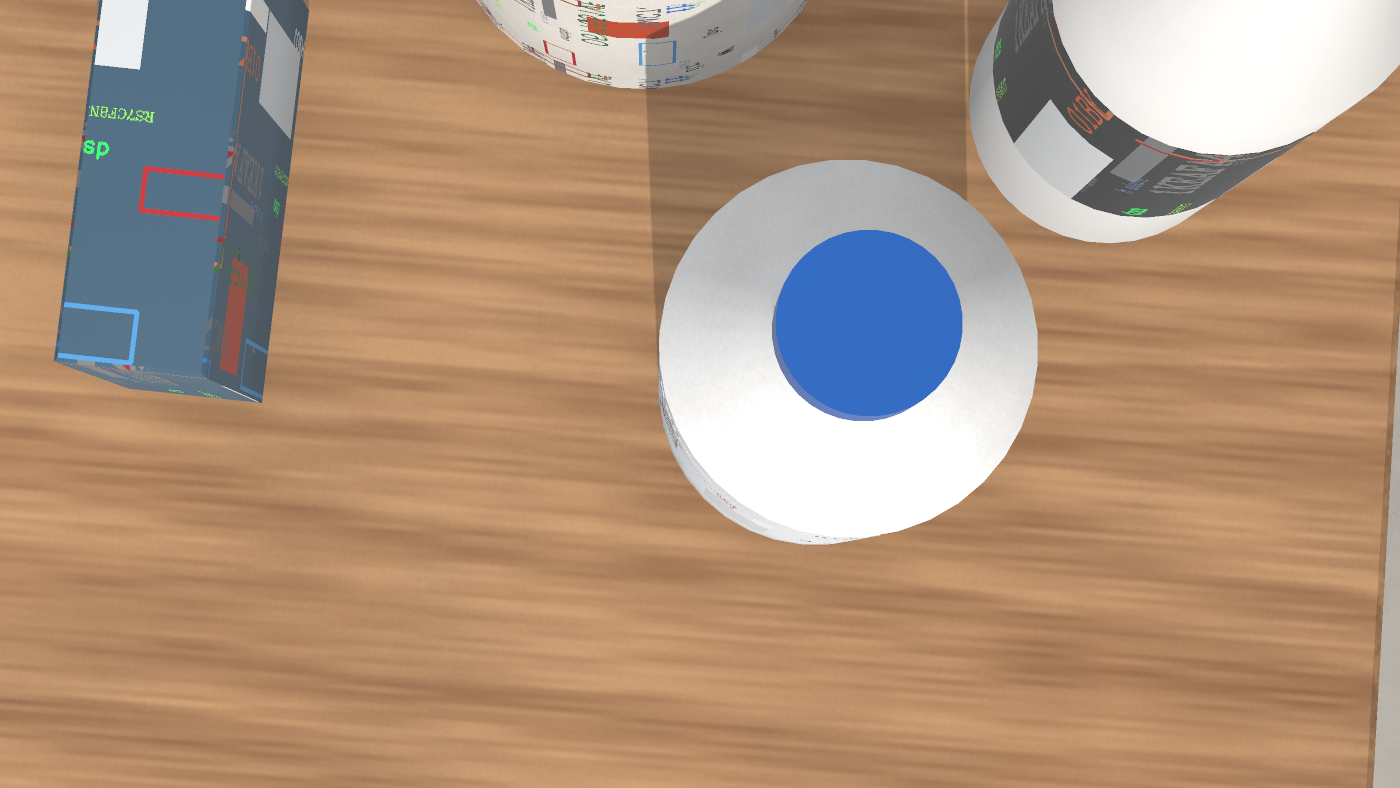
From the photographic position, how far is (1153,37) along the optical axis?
403mm

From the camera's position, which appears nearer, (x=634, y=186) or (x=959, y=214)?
(x=959, y=214)

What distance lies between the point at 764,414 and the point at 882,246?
0.131 ft

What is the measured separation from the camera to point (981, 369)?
1.425 ft

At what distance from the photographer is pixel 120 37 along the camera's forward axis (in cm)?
48.1

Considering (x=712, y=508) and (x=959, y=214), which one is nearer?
(x=959, y=214)

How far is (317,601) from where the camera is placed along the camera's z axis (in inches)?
21.39

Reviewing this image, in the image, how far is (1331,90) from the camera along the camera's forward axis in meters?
0.41

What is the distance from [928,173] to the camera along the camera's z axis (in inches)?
21.74

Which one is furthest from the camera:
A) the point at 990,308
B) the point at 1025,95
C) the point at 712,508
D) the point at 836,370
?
the point at 712,508

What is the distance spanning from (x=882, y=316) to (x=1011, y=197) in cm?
14.9

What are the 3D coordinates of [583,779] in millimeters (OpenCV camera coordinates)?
(-25, 82, 542)

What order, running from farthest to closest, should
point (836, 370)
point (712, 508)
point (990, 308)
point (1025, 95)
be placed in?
point (712, 508) → point (1025, 95) → point (990, 308) → point (836, 370)

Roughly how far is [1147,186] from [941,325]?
0.285 feet

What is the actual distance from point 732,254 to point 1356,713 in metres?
0.20

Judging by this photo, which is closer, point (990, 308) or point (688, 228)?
point (990, 308)

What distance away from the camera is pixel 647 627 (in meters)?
0.54

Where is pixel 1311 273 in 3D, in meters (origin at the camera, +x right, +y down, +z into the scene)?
(0.133, -0.026, 0.552)

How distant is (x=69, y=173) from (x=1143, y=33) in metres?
0.25

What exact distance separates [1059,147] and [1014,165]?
4.2 centimetres

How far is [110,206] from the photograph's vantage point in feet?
1.57

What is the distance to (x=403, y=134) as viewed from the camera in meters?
0.55

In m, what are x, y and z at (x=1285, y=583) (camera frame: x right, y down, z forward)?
(0.126, 0.041, 0.547)
